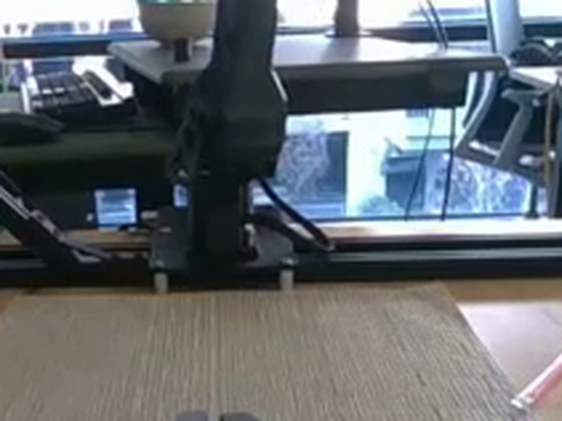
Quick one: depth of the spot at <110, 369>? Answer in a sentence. The camera is separated from the spot at <110, 369> by 22.7 inches.
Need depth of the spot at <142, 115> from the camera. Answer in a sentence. The spot at <142, 115> appears at a camera distance of 46.3 inches.
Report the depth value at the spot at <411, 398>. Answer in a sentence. Measured from the camera, the spot at <411, 398> is 21.5 inches away.
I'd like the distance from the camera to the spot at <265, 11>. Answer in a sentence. The camera is separated from the spot at <265, 11> by 27.3 inches.
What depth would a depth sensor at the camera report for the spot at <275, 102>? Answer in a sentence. The spot at <275, 102> lies at roughly 28.8 inches from the camera.
